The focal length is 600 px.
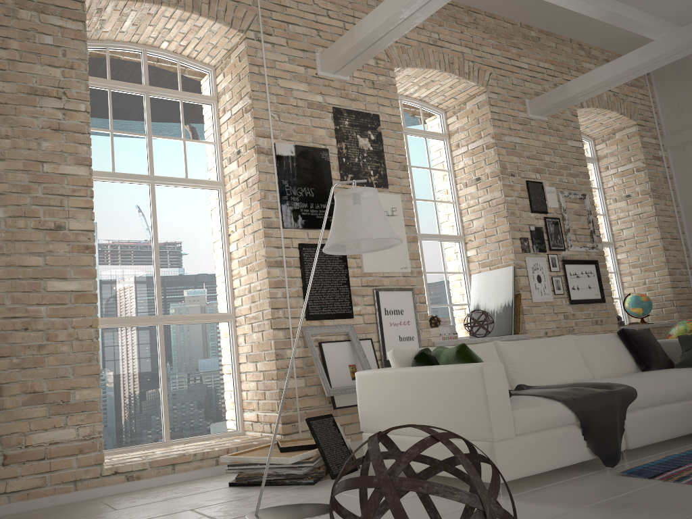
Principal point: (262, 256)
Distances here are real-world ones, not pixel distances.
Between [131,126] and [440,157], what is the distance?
12.9 ft

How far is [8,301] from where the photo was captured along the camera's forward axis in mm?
4017

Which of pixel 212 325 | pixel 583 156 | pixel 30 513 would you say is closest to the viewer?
pixel 30 513

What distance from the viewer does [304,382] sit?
5.03 meters

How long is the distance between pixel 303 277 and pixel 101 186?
1928mm

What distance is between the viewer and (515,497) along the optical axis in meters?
3.05

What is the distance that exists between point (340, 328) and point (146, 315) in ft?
5.57

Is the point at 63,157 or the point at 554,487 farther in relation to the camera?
the point at 63,157

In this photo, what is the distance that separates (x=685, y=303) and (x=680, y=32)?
4125 millimetres

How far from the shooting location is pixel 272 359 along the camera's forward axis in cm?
499

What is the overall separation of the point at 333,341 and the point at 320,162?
164cm

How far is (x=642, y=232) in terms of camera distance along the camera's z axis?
860 cm

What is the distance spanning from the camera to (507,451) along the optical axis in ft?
10.1

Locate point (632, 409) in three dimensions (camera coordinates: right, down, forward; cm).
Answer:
(227, 94, 370)

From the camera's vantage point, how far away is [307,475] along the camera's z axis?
3871 millimetres

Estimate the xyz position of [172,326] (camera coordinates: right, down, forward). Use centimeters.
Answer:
(-79, 61, 530)

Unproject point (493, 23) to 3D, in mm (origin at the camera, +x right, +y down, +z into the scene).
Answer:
(2844, -2865, 7427)

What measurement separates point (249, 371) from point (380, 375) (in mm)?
1764

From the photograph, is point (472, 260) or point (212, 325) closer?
point (212, 325)

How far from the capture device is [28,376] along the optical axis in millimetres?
3988

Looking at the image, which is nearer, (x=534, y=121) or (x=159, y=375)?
(x=159, y=375)

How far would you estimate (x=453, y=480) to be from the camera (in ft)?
11.7

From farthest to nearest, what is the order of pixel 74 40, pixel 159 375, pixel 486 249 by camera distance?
pixel 486 249, pixel 159 375, pixel 74 40
